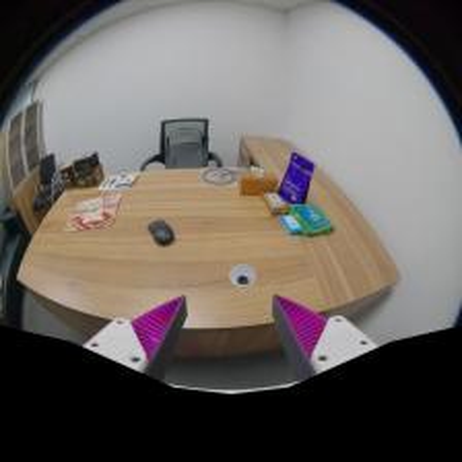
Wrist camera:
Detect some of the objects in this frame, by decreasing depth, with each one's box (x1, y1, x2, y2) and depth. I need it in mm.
- black mesh office chair: [140, 118, 223, 171], 1274 mm
- coiled grey cable: [202, 167, 239, 186], 818 mm
- brown cardboard box: [76, 163, 105, 188], 669 mm
- purple box: [278, 153, 316, 204], 667 mm
- small yellow box: [260, 192, 289, 214], 633 mm
- small blue box: [280, 214, 301, 235], 589 mm
- red and beige paper: [64, 194, 122, 233], 567 mm
- black computer mouse: [148, 221, 175, 245], 490 mm

